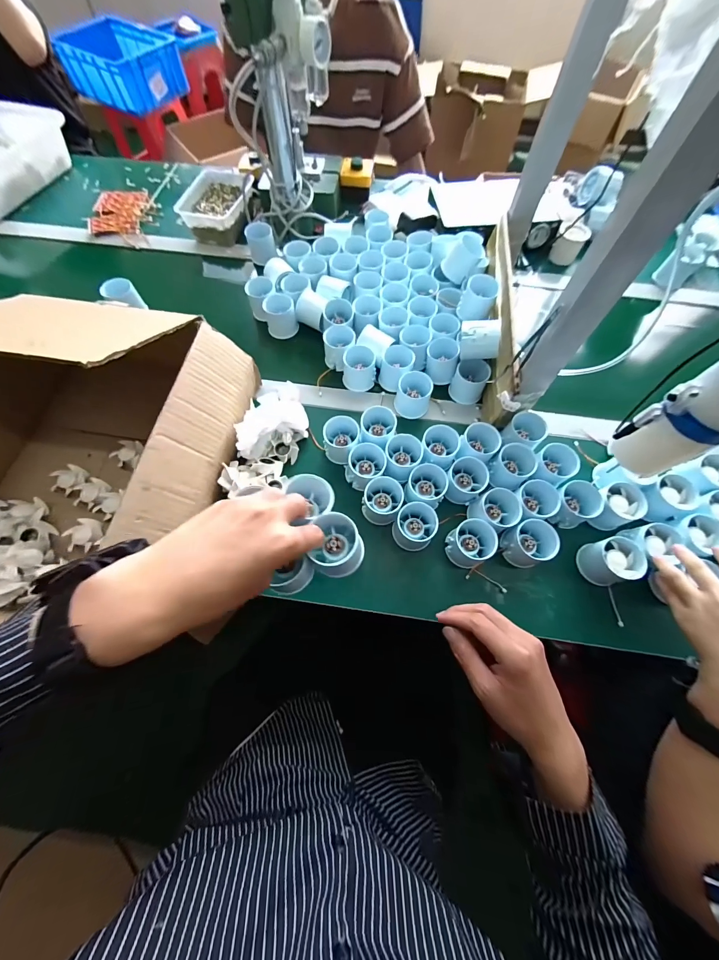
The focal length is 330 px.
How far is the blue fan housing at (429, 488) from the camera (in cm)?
45.3
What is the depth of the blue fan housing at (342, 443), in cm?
49.0
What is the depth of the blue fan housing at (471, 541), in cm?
43.6
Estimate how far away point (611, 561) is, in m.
0.398
